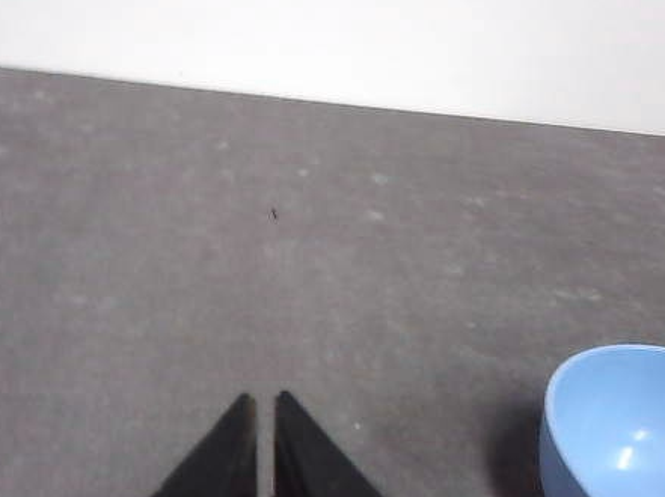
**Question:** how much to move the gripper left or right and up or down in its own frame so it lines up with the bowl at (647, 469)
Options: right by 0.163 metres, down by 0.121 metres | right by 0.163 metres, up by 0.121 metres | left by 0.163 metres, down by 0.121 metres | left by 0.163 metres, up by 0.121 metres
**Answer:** right by 0.163 metres, down by 0.121 metres

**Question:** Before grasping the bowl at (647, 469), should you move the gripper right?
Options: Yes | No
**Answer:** Yes

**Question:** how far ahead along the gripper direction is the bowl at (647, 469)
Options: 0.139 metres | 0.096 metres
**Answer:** 0.139 metres

